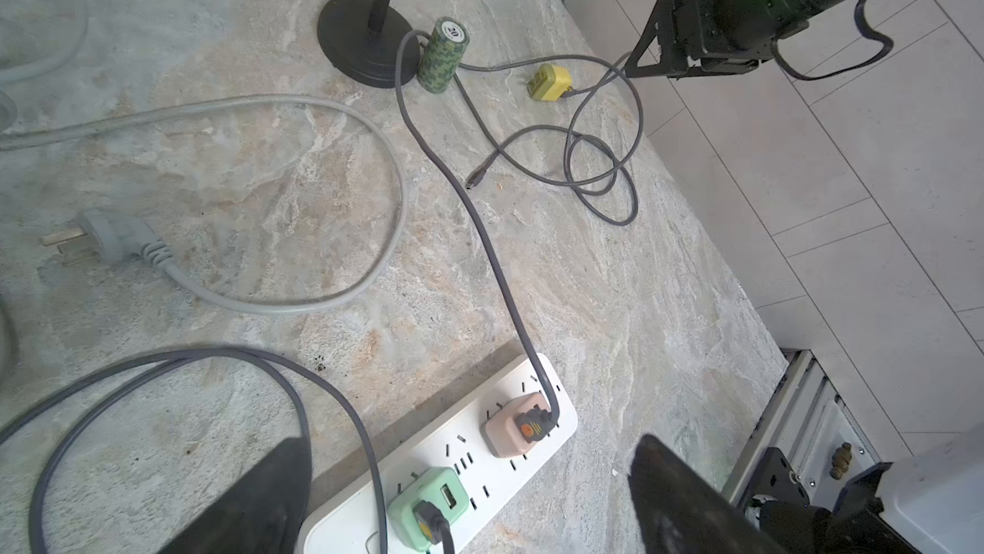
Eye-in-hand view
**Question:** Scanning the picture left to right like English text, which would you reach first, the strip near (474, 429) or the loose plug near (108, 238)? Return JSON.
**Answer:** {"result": "the loose plug"}

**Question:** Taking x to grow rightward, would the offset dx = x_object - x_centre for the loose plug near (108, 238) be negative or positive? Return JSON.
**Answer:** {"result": "negative"}

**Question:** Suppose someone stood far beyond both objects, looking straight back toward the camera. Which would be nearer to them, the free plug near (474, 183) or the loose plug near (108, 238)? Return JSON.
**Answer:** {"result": "the free plug"}

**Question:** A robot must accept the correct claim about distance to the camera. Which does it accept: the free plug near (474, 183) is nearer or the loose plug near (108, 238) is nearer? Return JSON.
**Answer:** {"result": "the loose plug is nearer"}

